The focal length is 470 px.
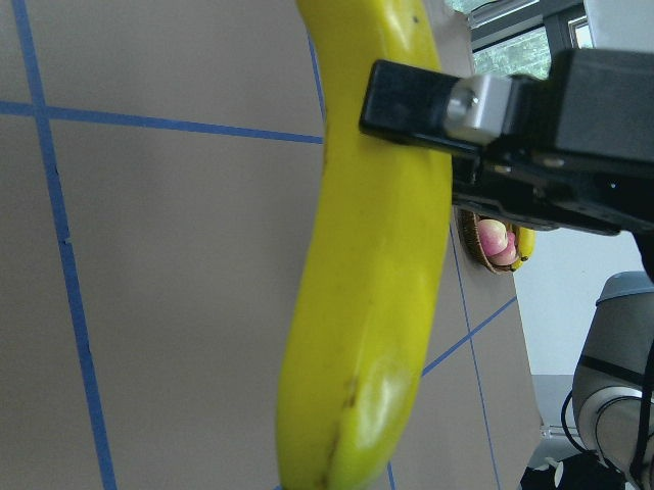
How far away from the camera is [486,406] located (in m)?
1.041

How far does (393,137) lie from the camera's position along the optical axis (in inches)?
6.02

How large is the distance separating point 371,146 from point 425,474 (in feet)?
2.489

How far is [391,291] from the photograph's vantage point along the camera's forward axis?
15.4 centimetres

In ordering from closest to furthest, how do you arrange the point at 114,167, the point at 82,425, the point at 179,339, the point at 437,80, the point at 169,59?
the point at 437,80
the point at 82,425
the point at 114,167
the point at 179,339
the point at 169,59

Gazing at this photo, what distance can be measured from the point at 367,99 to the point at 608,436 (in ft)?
1.409

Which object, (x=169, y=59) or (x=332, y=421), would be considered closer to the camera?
(x=332, y=421)

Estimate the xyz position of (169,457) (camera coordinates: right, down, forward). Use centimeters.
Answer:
(-13.8, 18.5, 41.5)

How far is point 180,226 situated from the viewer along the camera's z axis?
0.459 m

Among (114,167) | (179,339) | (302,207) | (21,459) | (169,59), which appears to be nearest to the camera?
(21,459)

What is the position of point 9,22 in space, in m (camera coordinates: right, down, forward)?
(-0.242, -0.171, 0.358)

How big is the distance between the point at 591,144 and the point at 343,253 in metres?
0.077

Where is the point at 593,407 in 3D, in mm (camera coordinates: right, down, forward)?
(252, 152, 447)

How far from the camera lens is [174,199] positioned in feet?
1.502

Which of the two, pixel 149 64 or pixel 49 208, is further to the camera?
pixel 149 64

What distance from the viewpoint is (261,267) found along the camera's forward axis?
0.540m

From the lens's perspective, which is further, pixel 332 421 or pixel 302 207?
pixel 302 207

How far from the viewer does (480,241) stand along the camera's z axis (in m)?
1.068

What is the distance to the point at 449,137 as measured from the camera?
5.85 inches

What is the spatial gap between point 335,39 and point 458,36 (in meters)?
1.235

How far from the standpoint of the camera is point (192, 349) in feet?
1.480

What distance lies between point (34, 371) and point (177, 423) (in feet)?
0.442

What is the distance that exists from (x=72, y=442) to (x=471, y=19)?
1384mm
